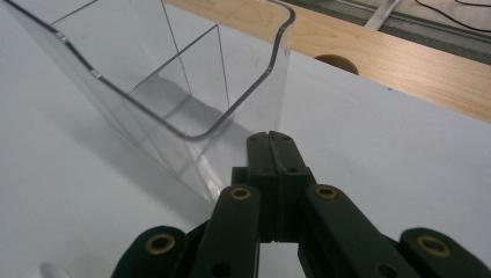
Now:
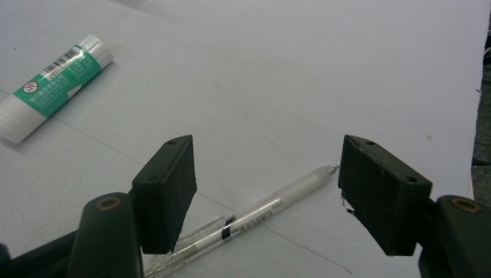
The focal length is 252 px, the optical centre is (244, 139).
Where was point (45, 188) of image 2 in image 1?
out of view
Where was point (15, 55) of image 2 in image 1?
out of view
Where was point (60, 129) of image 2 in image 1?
out of view
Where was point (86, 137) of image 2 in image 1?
out of view
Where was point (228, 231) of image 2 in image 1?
out of view
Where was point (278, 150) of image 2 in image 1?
out of view
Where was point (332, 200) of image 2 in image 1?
out of view
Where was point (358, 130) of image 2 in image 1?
out of view
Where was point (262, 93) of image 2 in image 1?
out of view
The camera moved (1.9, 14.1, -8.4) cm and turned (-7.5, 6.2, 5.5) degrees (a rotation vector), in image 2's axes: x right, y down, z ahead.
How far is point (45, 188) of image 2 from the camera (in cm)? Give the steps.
Match in image 1: out of view, so can't triangulate
Depth by eye ≈ 17.2 cm
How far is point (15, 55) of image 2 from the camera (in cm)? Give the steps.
Match in image 1: out of view, so can't triangulate
Depth by eye ≈ 22.1 cm
